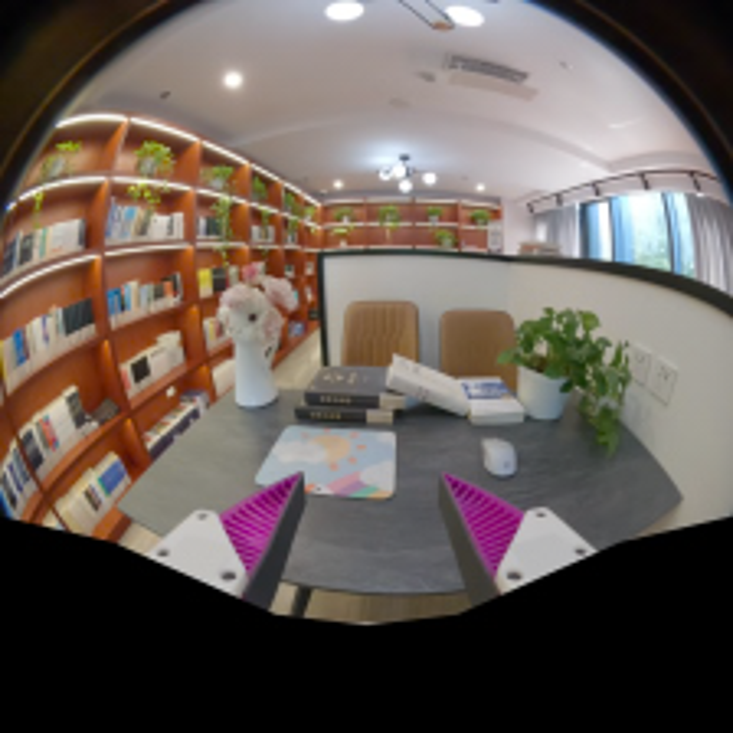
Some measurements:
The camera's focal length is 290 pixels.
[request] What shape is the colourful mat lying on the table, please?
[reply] The mat is roughly rectangular with rounded corners.
[request] Length of the straight line joining the grey table @ (410, 525) and the small white mouse @ (499, 456) (cm)? Return JSON.
[reply] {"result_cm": 21.3}
[request] Camera-to-potted plant @ (574, 355) range (cm)? Return JSON.
[reply] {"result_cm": 48.3}
[request] Quick one: the white vase @ (253, 368) or the grey table @ (410, 525), which is farther out from the camera? Return JSON.
[reply] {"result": "white vase"}
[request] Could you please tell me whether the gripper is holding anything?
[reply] No, the gripper is open and isn't holding anything.
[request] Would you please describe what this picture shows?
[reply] An open gripper with magenta inner pads faces a grey table with books, a mouse, a colourful mat, a white vase and a potted plant, in a room lined with bookshelves.
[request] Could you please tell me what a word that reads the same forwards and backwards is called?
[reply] It is called a palindrome.
